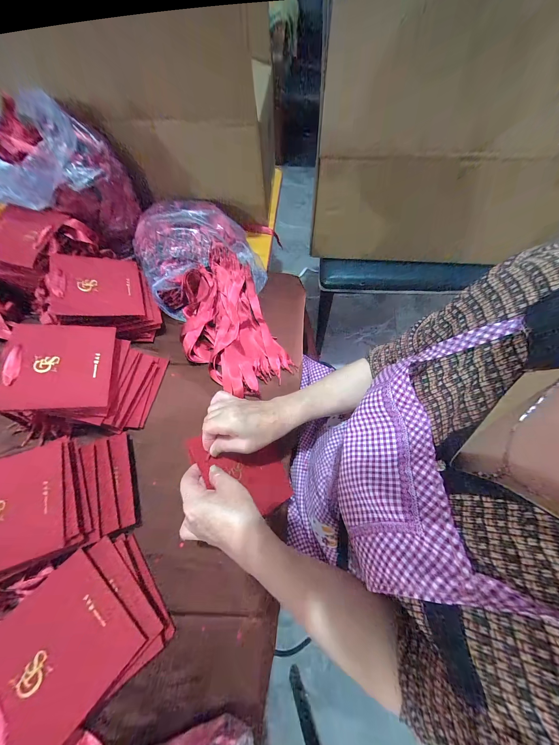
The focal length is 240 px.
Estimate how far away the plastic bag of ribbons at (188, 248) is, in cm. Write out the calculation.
Endpoints: (138, 220), (185, 321)
Physical span ≈ 26.8 cm
Span in pixels = sqrt((185 - 138)^2 + (321 - 220)^2) = 111 px
Depth = focal length * physical span / span in pixels = 240 * 26.8 / 111 = 57.9 cm
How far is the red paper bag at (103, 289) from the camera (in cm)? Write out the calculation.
Endpoints: (49, 285), (141, 287)
Physical span ≈ 18.1 cm
Span in pixels = sqrt((141 - 49)^2 + (287 - 285)^2) = 92 px
Depth = focal length * physical span / span in pixels = 240 * 18.1 / 92 = 47.2 cm
